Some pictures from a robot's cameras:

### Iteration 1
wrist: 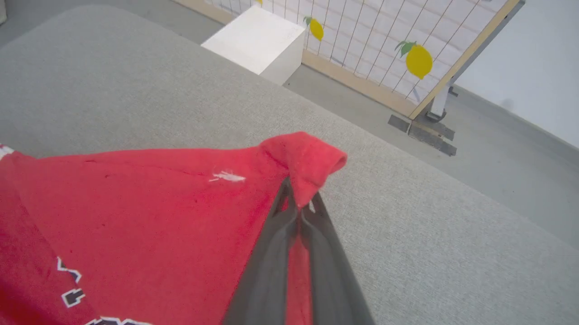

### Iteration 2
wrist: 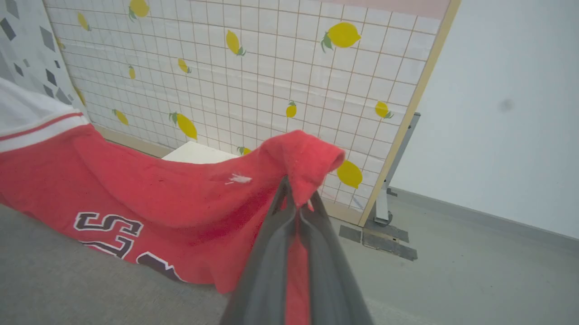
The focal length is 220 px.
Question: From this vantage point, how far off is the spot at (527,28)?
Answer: 0.496m.

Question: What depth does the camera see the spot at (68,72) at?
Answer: 0.881m.

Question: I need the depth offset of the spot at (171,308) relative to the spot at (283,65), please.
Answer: -0.374m.

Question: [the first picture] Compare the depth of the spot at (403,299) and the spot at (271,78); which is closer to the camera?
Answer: The spot at (403,299).

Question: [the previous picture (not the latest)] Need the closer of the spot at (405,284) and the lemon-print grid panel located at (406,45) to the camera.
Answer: The spot at (405,284).

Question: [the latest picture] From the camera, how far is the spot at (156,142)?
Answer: 0.909m.

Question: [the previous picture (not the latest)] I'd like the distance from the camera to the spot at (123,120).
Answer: 0.283m.

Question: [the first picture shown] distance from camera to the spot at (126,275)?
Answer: 0.181m.

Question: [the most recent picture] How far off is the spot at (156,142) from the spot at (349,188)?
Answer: 0.778m.

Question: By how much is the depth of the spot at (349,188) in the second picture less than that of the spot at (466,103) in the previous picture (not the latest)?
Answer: 0.131m.

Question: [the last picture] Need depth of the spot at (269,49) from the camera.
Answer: 0.564m.

